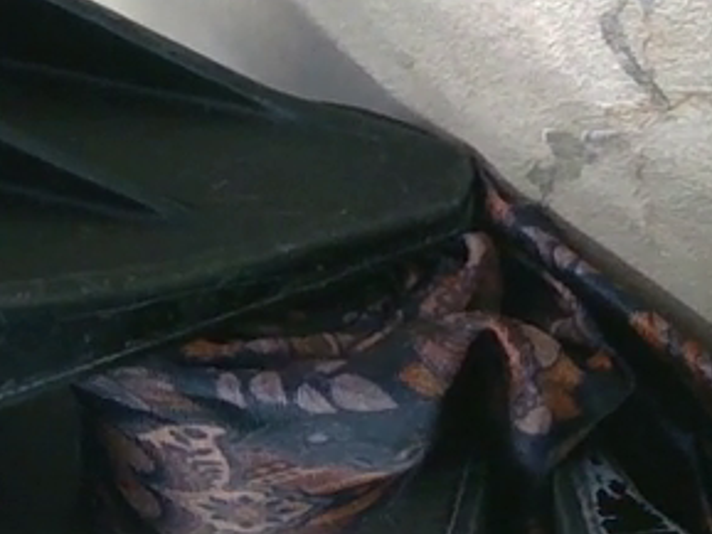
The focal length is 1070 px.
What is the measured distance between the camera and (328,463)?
0.447ft

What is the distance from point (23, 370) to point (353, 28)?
0.207 ft

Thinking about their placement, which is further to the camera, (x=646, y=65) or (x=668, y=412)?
(x=668, y=412)

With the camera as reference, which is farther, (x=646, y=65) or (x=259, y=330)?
(x=259, y=330)

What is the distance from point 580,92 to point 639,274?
2.5 cm

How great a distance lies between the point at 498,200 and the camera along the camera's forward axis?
138mm

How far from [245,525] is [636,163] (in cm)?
7.1

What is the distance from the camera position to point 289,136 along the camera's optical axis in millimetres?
139

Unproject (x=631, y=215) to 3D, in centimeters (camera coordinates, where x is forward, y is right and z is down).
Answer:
(12.2, 3.2, -0.6)

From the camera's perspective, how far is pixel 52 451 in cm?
16.6

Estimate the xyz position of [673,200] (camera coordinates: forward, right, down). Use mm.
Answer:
(114, 35, -7)

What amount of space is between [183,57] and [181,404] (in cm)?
4.4

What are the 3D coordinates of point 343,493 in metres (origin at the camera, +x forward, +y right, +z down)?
(0.137, -0.001, 0.028)

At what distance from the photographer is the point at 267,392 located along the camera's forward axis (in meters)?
0.136

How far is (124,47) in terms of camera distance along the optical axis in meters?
0.140

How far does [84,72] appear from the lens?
143 mm

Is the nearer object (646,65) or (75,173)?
(646,65)

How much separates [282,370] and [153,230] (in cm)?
2.3

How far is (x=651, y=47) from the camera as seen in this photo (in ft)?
0.343

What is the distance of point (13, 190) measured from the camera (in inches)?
5.14
